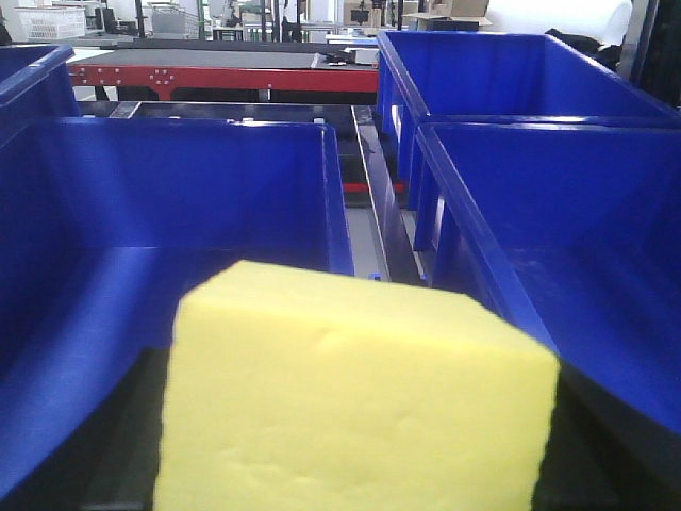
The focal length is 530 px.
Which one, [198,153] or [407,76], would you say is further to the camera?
[407,76]

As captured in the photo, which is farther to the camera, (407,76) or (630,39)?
(630,39)

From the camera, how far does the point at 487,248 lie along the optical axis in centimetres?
39.7

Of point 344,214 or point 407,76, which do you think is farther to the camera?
point 407,76

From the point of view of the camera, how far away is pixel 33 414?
0.461 m

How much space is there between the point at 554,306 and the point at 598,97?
386mm

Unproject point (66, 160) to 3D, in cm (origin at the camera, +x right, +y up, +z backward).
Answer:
(-32.0, 9.0, -62.0)

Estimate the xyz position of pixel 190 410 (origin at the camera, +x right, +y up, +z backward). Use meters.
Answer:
(-0.022, -0.026, -0.079)

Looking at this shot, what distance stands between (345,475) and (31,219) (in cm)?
61.3

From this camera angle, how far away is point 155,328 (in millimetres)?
564

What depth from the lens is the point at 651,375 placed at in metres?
0.508

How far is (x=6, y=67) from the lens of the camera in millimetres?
791

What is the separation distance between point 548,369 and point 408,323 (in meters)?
0.023

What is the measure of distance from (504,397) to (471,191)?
0.593 meters

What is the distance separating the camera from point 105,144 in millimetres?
614

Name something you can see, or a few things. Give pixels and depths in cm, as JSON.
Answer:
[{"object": "yellow foam block", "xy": [358, 394], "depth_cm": 7.8}, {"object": "deep blue plastic bin", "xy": [213, 192], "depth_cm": 65.0}, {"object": "grey metal rail", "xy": [375, 202], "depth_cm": 80.8}]

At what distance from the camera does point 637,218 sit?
0.678 meters

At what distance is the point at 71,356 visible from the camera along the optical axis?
524mm
